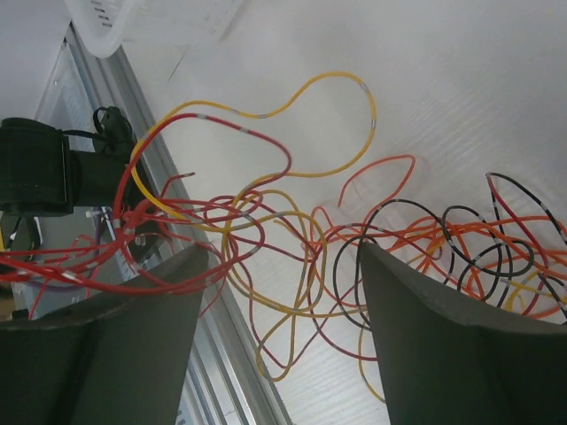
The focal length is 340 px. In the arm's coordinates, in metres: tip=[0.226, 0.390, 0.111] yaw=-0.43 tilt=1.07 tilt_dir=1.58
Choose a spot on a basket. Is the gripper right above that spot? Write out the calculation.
Basket: pixel (104, 22)
Spot straight below the gripper: (379, 243)
Gap right in the image ≈ -0.174 m
Gap up in the image ≈ 0.168 m
Image right, in the arm's axes = (cos(yaw), sin(yaw)) = (cos(-0.43), sin(-0.43)) = (0.909, -0.417)
Image up, in the arm's axes = (-sin(yaw), cos(yaw)) = (0.417, 0.909)
Move = gap right · image right + gap up · image up = -0.174 · (0.909, -0.417) + 0.168 · (0.417, 0.909) = (-0.088, 0.225) m
New position = tip + move = (0.226, 0.390) + (-0.088, 0.225) = (0.138, 0.615) m
Distance to move = √((-0.088)² + 0.225²) = 0.242 m
Lined up (within 0.02 m)? 0.242 ≥ 0.02, so no
